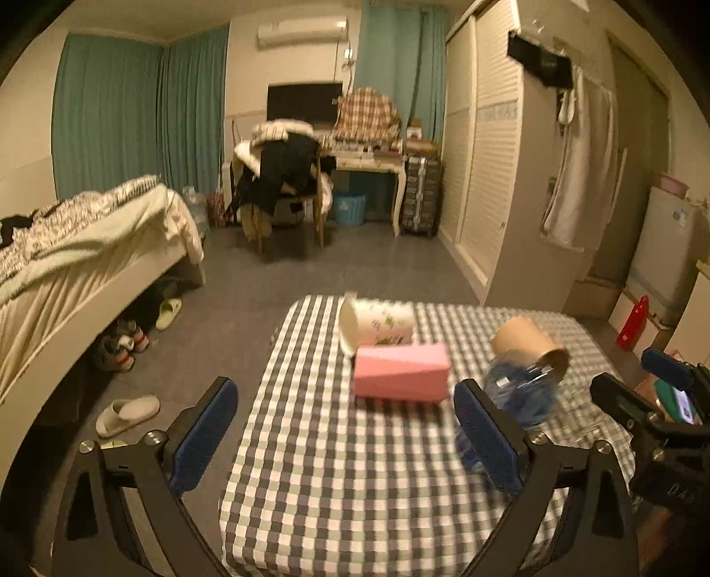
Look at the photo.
Query: how far between the surface at (x=422, y=418) and the surface at (x=337, y=122)
Result: approximately 256cm
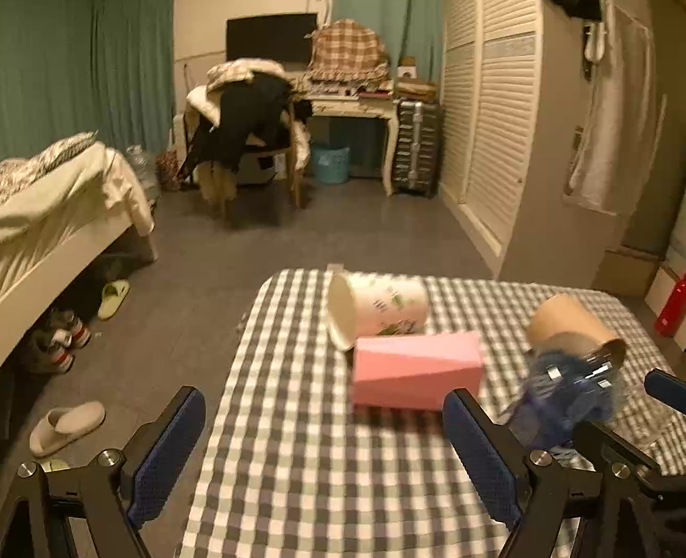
Query: how far between the surface at (x=468, y=517) and the surface at (x=144, y=360)
Result: approximately 105cm
